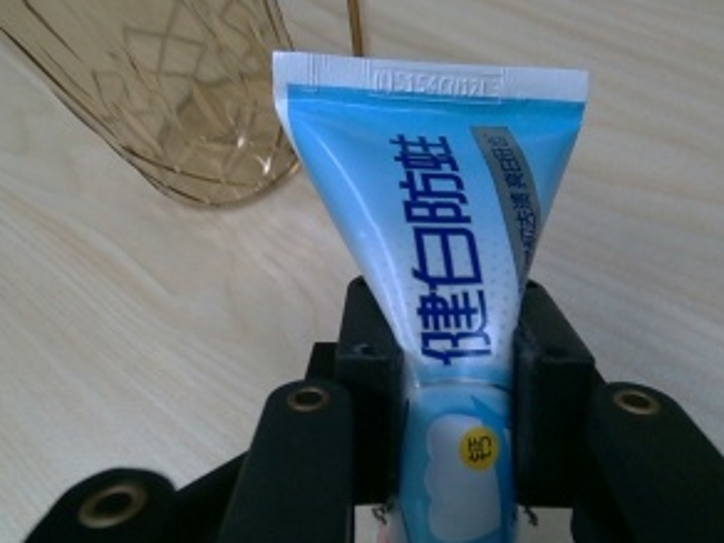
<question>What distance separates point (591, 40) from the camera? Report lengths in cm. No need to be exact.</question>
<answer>21 cm</answer>
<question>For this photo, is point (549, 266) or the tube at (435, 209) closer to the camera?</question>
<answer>the tube at (435, 209)</answer>
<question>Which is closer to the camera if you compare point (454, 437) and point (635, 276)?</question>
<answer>point (454, 437)</answer>
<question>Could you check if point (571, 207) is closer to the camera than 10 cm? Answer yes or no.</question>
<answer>no</answer>
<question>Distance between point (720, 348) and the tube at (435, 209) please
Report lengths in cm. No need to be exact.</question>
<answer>12 cm</answer>
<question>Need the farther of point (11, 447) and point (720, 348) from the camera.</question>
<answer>point (11, 447)</answer>
